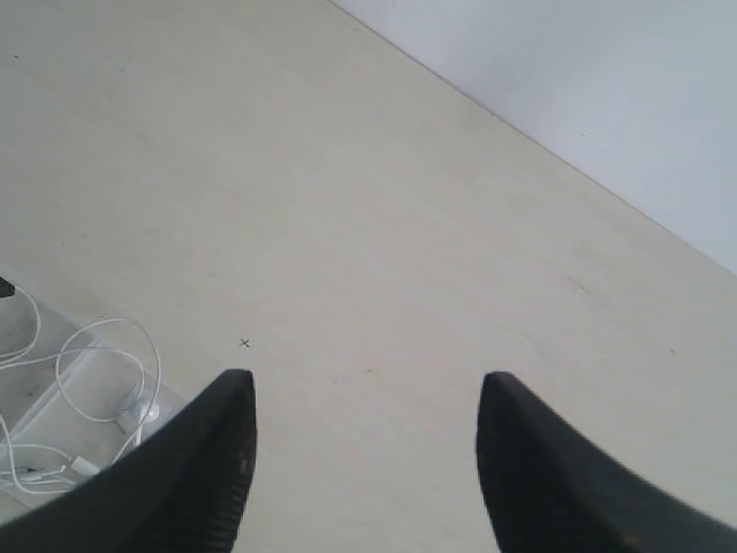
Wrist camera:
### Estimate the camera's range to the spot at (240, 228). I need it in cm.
49.7 centimeters

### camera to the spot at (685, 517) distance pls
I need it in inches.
2.7 inches

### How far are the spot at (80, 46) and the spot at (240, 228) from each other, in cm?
22.4 centimeters

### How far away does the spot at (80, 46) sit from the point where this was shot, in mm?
519 millimeters

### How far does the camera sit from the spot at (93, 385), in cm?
41.2 centimeters

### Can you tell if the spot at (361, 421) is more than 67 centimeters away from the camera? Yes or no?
no

